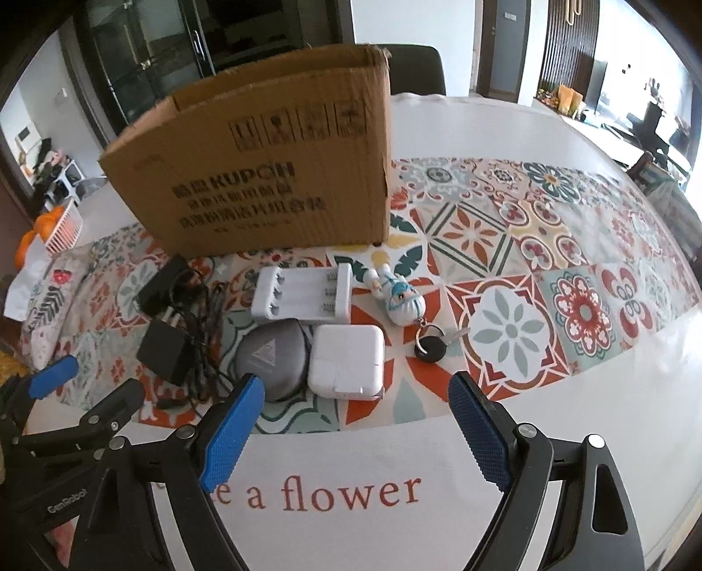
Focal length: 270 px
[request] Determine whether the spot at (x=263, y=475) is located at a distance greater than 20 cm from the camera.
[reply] No.
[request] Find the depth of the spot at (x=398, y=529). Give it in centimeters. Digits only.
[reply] 12.7
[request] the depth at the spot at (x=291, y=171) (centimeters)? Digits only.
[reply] 16.8
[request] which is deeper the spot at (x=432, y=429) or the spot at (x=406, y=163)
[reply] spot at (x=406, y=163)
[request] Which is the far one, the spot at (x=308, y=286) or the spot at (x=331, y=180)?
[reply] spot at (x=308, y=286)
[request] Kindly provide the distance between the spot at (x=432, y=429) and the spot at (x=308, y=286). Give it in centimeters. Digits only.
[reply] 14.0
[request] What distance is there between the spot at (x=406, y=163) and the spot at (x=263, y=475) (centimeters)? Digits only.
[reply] 35.3
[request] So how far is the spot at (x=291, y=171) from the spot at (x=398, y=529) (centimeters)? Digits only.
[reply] 24.9
